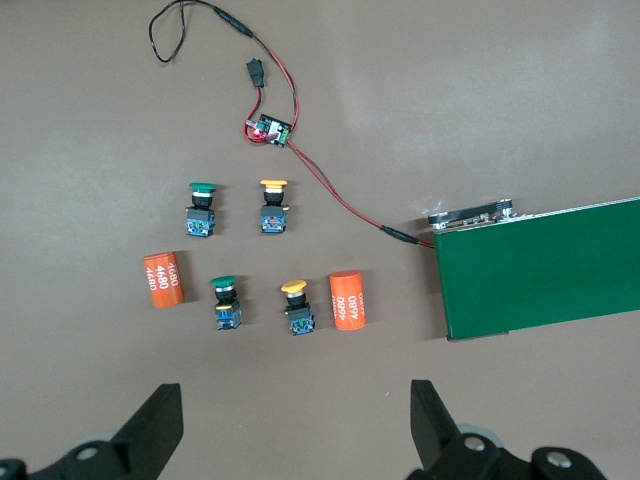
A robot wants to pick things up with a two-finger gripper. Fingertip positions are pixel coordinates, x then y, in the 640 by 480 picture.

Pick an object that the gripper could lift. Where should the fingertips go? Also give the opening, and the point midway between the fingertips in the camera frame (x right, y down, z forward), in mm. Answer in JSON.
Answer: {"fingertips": [[183, 206], [224, 212]], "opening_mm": 64, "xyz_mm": [-182, -54, 592]}

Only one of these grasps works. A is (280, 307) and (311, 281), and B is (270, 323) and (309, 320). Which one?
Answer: A

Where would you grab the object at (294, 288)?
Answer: [[281, 309], [316, 301]]

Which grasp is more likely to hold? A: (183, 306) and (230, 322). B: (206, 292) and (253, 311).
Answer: B

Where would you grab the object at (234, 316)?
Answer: [[213, 301], [245, 300]]

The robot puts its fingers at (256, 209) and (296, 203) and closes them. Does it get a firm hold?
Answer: Yes

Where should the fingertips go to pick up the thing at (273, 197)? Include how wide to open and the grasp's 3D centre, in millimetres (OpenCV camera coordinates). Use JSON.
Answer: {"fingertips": [[257, 205], [296, 207]], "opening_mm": 59, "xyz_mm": [-69, -57, 586]}

